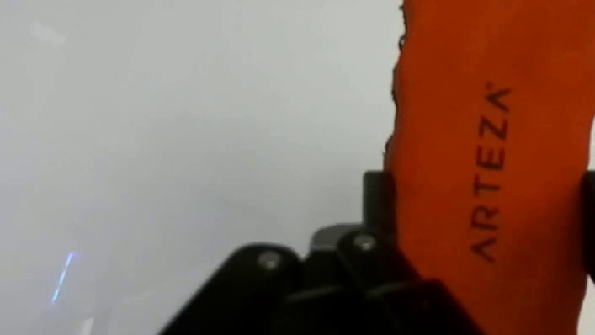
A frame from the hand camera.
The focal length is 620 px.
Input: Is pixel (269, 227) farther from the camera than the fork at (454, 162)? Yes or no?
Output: There isn't a fork in this view.
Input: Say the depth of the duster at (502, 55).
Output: Maybe 15.0 cm.
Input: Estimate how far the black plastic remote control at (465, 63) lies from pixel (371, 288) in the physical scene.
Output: I don't see a black plastic remote control.
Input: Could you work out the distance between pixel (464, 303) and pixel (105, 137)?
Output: Best guess: 19.0 cm.
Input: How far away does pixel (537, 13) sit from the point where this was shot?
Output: It's 15.0 cm away.
